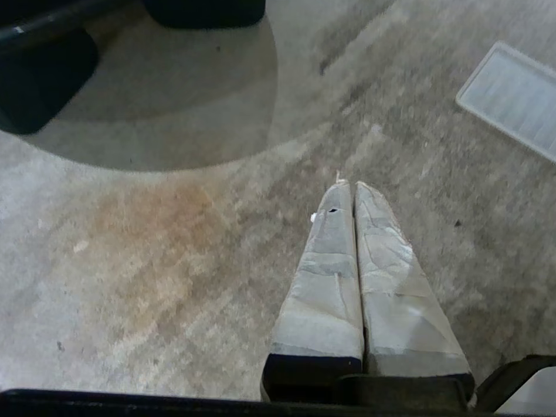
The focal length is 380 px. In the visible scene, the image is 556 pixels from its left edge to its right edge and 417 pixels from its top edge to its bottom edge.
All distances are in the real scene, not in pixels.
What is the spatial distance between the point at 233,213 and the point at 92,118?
366mm

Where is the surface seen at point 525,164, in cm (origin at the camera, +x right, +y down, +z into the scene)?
(47.3, -8.4, 67.8)

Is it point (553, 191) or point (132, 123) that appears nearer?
point (553, 191)

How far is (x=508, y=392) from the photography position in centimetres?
36.0

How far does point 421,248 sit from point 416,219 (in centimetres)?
5.4

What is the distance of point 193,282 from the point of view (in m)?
0.675

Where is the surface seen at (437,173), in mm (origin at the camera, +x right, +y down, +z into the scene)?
(302, -65, 690)

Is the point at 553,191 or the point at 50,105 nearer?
the point at 553,191

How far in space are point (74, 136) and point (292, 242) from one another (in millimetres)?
496

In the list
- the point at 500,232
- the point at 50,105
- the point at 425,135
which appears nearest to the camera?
the point at 500,232

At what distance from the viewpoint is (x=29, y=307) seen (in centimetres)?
69.4

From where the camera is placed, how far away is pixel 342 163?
0.718 m

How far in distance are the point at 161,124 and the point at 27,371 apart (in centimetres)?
49.3

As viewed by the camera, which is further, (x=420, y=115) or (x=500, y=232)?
(x=420, y=115)

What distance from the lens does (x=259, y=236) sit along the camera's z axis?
68.9 centimetres

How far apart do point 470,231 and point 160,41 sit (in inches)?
29.75

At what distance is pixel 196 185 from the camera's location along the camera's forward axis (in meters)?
0.735

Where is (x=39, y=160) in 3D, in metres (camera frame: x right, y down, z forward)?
(-0.469, -0.094, 0.790)

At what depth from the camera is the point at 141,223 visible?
722 mm

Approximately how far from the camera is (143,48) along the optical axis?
85.5cm

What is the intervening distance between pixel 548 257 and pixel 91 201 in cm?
84.4

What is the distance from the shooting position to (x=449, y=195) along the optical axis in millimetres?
674

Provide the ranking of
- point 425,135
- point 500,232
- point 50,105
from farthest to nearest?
point 50,105 > point 425,135 > point 500,232
